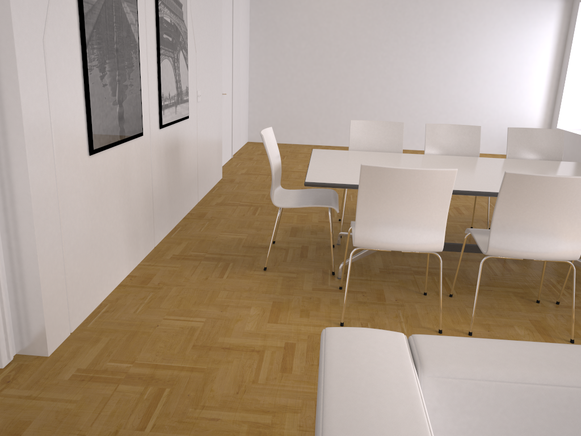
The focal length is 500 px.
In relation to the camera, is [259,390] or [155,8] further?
[155,8]

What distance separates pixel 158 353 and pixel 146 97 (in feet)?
5.99

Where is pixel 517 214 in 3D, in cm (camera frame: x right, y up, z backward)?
(115, -3, -256)

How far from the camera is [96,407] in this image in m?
2.08

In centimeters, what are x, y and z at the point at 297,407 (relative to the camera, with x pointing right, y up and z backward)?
(3, -85, -212)

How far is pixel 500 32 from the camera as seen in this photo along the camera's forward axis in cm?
819

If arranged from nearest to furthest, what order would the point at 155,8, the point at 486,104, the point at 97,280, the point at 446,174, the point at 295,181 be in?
the point at 446,174 < the point at 97,280 < the point at 155,8 < the point at 295,181 < the point at 486,104

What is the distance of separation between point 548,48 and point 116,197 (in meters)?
7.77

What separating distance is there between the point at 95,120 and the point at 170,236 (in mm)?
1554

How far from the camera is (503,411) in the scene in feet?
3.09

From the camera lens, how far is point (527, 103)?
27.7 ft

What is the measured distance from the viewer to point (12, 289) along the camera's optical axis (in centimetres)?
233

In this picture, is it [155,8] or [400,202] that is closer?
[400,202]

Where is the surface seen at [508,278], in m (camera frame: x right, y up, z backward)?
(1.53, -0.50, -3.53)

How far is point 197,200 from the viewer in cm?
506

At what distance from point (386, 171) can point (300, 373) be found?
3.45ft

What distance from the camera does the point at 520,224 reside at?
8.45ft

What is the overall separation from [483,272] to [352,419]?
3.10 metres

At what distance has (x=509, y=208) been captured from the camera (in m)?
2.55

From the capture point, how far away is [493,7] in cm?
810

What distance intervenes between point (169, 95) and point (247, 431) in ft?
8.95

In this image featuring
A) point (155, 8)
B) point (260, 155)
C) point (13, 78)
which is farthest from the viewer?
point (260, 155)

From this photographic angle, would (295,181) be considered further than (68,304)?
Yes
